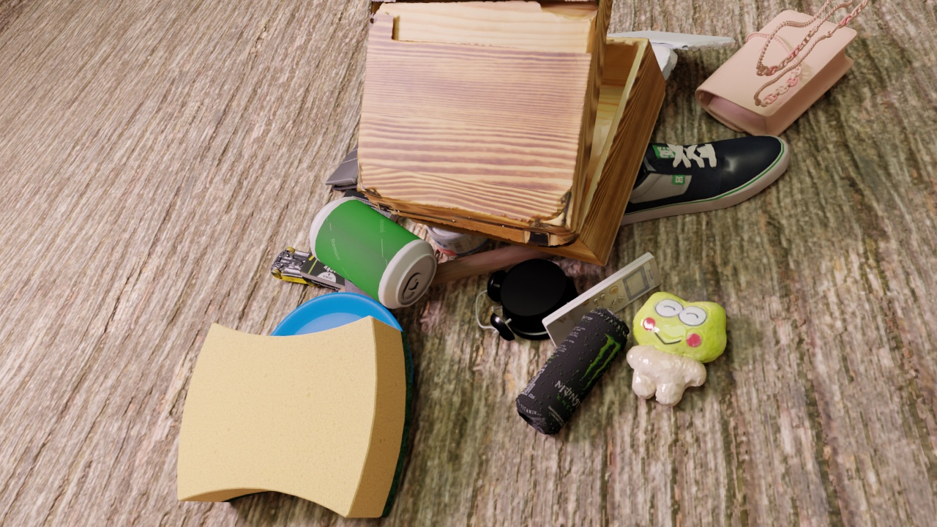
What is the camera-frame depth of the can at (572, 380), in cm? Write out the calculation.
Edge pixels: (617, 316), (529, 424)
Real span across the line of sight ≈ 14.2 cm
Span in pixels = sqrt((617 - 529)^2 + (424 - 316)^2) = 139 px
Focal length ≈ 670 px
Depth = focal length * real span / span in pixels = 670 * 14.2 / 139 = 68.4 cm
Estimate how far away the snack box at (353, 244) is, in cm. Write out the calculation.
Edge pixels: (311, 226), (410, 289)
Real span across the line of sight ≈ 16.4 cm
Span in pixels = sqrt((410 - 311)^2 + (289 - 226)^2) = 117 px
Depth = focal length * real span / span in pixels = 670 * 16.4 / 117 = 93.9 cm
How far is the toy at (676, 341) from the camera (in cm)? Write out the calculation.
Edge pixels: (669, 292), (669, 406)
Real span across the line of sight ≈ 11.2 cm
Span in pixels = 406 - 292 = 114 px
Depth = focal length * real span / span in pixels = 670 * 11.2 / 114 = 65.8 cm
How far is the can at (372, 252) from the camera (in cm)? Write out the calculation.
Edge pixels: (316, 215), (427, 289)
Real span across the line of sight ≈ 15.7 cm
Span in pixels = sqrt((427 - 316)^2 + (289 - 215)^2) = 133 px
Depth = focal length * real span / span in pixels = 670 * 15.7 / 133 = 79.1 cm
